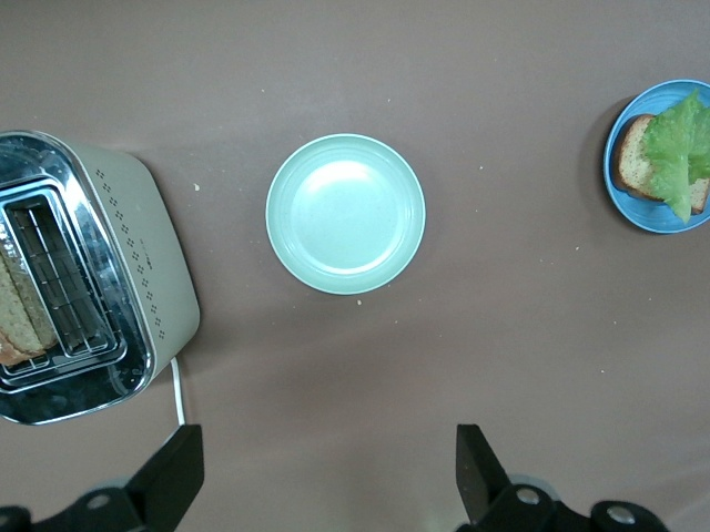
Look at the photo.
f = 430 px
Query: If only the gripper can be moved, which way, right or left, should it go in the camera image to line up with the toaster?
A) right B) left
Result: B
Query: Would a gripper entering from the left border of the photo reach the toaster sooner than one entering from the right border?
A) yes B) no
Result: A
